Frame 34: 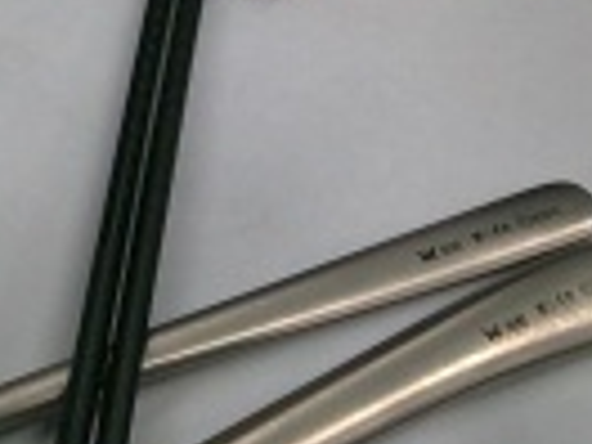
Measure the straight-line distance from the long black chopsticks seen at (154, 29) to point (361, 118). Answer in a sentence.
The direct distance between the long black chopsticks seen at (154, 29) and point (361, 118) works out to 4.4 cm.
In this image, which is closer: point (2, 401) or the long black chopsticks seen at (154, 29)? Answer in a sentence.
Measured from the camera, the closer of point (2, 401) and the long black chopsticks seen at (154, 29) is point (2, 401).
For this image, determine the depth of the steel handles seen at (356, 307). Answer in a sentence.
In this image, the depth of the steel handles seen at (356, 307) is roughly 16.2 cm.
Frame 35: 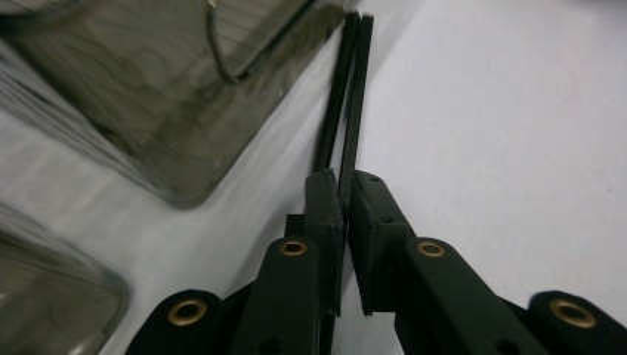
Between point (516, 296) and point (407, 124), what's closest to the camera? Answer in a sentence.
The nearer to the camera, of point (516, 296) and point (407, 124), is point (516, 296).
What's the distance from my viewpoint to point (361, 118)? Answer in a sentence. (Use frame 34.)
Seen from the camera, point (361, 118) lies at a depth of 19.0 cm.
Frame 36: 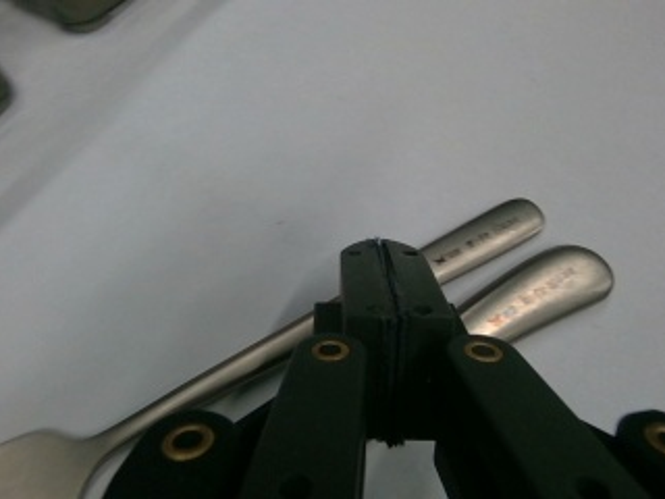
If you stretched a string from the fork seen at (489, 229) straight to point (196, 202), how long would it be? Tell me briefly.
The fork seen at (489, 229) and point (196, 202) are 8.5 cm apart.
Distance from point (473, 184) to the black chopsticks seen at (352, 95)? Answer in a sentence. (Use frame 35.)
Point (473, 184) lies at a distance from the black chopsticks seen at (352, 95) of about 6.0 cm.
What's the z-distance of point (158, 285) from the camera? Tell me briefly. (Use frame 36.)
Point (158, 285) lies at roughly 12.1 cm from the camera.
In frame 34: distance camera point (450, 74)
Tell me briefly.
The camera is separated from point (450, 74) by 19.9 cm.
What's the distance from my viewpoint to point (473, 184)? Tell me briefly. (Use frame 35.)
Looking through the camera, point (473, 184) is about 12.2 cm away.
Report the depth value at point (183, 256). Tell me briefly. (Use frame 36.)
Point (183, 256) sits 12.5 cm from the camera.
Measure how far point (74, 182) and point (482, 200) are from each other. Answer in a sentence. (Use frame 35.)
The vector from point (74, 182) to point (482, 200) has a length of 15.5 cm.
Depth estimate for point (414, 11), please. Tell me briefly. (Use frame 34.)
The range from the camera to point (414, 11) is 20.8 cm.
